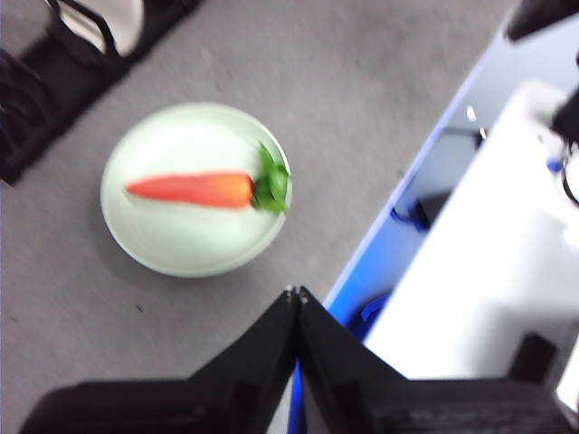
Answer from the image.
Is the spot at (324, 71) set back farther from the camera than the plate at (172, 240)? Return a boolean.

true

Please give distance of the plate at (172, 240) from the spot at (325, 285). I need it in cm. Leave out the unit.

17.1

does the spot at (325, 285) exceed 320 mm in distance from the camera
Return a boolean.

true

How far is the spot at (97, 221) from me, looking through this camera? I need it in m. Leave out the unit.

0.454

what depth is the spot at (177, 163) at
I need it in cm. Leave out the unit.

47.7

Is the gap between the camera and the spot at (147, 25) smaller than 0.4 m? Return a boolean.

false

